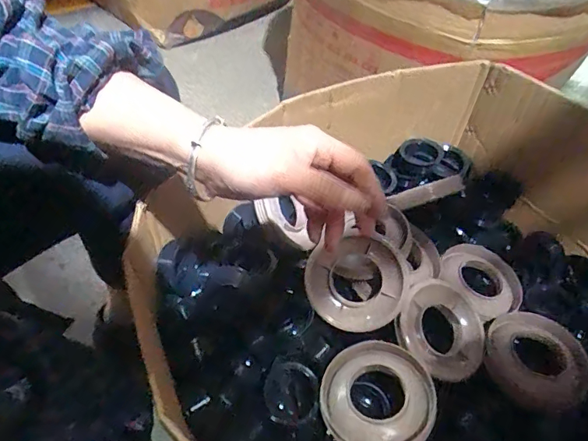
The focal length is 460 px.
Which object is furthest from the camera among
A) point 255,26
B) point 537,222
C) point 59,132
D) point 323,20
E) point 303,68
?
point 255,26

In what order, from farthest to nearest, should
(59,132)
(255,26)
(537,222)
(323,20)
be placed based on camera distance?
1. (255,26)
2. (323,20)
3. (537,222)
4. (59,132)

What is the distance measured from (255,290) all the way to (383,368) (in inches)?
7.20

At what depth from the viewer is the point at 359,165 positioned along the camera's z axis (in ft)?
1.134

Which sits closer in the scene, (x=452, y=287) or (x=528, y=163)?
(x=452, y=287)

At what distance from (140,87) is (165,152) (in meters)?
0.057

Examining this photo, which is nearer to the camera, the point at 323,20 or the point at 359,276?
the point at 359,276

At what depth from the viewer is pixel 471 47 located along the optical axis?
715 millimetres

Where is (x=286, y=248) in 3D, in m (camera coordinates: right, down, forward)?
(-0.009, 0.037, 0.601)

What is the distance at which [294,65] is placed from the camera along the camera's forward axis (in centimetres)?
110.1

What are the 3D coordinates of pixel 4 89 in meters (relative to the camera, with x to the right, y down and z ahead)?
(-0.211, -0.096, 0.336)

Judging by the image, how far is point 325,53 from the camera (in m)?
0.915

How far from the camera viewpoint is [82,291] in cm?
82.3

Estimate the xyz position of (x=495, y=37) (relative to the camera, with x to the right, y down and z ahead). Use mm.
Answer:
(309, -281, 703)

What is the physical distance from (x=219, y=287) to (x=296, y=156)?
0.301 m

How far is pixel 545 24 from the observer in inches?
27.34

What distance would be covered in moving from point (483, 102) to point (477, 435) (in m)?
0.484

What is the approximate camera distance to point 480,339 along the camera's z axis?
1.925 feet

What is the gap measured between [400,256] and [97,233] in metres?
0.347

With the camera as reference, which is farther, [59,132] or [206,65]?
[206,65]

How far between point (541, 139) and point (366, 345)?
44.7 centimetres

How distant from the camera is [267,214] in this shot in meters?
0.602

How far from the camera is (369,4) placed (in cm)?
75.6
